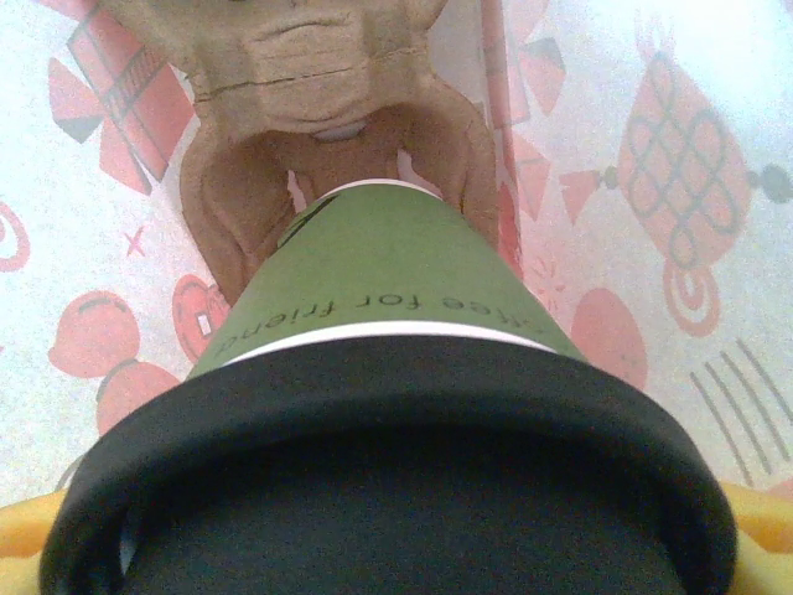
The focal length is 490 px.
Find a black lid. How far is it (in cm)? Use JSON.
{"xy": [416, 464], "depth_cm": 5.4}
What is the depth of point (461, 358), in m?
0.055
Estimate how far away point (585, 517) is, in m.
0.056
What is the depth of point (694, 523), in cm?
6.4
